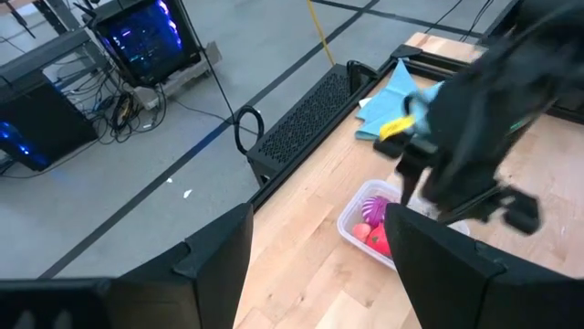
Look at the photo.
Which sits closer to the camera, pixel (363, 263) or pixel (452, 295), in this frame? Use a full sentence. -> Looking at pixel (363, 263) and pixel (452, 295), what sits nearer the lens is pixel (452, 295).
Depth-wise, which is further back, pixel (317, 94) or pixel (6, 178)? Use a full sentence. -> Of pixel (317, 94) and pixel (6, 178), the more remote from the camera is pixel (6, 178).
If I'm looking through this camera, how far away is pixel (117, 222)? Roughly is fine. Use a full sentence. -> From where the picture was taken, pixel (117, 222) is about 1715 mm away.
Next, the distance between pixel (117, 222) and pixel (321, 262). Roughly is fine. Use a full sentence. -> The distance from pixel (117, 222) to pixel (321, 262) is 1645 mm.
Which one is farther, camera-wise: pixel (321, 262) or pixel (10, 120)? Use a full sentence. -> Of pixel (321, 262) and pixel (10, 120), the one sitting further away is pixel (10, 120).
